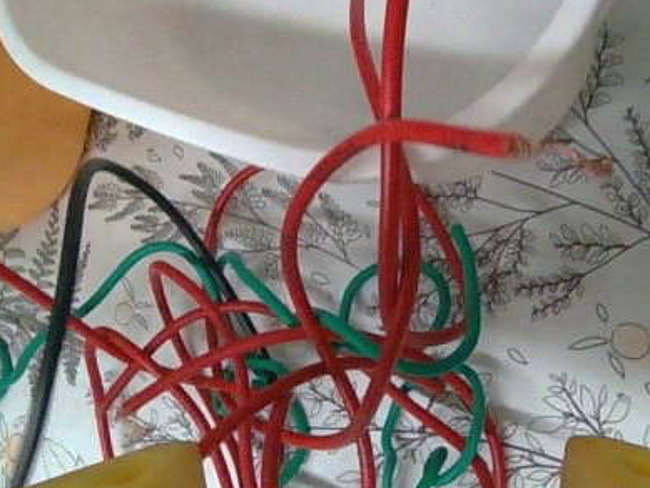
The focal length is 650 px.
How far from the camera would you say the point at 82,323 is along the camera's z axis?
229mm

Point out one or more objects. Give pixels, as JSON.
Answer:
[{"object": "green cable", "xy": [470, 308]}, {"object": "red cable", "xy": [398, 24]}]

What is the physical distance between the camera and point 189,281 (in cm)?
20.4

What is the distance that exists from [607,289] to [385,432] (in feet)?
0.23

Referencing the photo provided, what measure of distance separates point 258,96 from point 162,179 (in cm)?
4.6

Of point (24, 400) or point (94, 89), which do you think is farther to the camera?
point (24, 400)

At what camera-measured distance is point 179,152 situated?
0.22 metres

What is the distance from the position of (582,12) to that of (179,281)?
14.3cm

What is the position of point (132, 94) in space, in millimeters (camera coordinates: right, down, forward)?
(-44, -34, 152)

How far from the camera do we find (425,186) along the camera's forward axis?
0.18 meters

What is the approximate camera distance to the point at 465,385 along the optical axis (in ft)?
0.55

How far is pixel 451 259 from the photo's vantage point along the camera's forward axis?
174mm

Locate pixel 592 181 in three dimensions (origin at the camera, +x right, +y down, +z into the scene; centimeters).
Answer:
(6.8, -1.6, 16.1)

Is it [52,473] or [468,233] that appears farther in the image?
[52,473]

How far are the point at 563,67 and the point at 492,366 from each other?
8.6 centimetres

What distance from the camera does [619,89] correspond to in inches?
6.29

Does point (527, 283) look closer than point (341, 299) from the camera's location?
Yes

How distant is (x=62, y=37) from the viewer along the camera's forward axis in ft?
0.57
